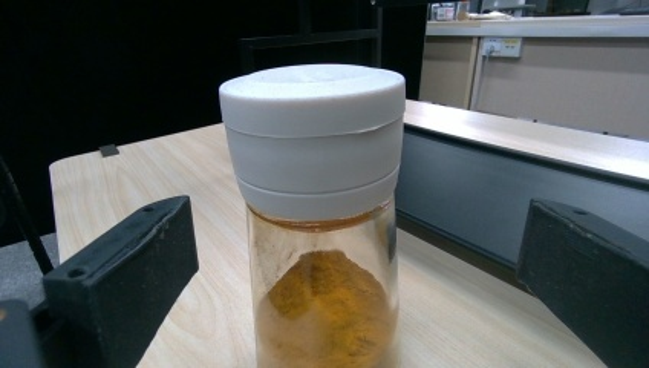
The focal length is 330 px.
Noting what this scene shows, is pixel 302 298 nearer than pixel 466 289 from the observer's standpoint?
Yes

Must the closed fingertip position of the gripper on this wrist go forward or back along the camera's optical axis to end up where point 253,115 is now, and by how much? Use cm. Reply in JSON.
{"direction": "back", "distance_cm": 2.4}

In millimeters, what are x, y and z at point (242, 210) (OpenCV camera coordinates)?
(-76, 25, 312)

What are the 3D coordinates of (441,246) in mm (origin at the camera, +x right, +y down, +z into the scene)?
(84, 44, 237)

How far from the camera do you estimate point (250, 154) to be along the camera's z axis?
3.72 inches

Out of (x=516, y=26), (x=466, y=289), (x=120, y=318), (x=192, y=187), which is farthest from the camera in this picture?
(x=516, y=26)

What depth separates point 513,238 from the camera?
24.0 centimetres

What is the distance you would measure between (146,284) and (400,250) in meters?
0.188

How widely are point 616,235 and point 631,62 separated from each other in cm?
159.1

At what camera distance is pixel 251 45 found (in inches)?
13.87

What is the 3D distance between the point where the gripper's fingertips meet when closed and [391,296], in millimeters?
41

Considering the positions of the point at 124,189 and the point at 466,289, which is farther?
the point at 124,189

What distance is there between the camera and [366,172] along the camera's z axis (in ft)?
0.310

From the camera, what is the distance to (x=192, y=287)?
22.4 centimetres

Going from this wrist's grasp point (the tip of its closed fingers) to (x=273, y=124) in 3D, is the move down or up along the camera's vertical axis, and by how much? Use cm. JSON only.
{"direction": "up", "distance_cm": 2.2}

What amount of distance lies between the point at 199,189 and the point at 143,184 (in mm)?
75

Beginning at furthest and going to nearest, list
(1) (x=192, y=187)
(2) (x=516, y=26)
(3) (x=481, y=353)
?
1. (2) (x=516, y=26)
2. (1) (x=192, y=187)
3. (3) (x=481, y=353)

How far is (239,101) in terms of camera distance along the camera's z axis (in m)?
0.090

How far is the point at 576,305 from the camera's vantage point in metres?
0.074

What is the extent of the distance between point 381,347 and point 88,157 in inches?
19.38

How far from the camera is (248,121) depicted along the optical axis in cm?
9.0

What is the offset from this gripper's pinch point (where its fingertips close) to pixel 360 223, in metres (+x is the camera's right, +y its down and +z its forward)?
(0.002, 0.006, -0.009)

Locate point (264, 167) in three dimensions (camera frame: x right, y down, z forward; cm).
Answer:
(-1.7, -0.4, 9.4)

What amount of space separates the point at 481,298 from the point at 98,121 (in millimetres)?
1227

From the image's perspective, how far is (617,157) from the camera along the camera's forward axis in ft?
1.246

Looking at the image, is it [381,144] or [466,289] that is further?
[466,289]

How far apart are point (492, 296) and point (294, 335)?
12.9cm
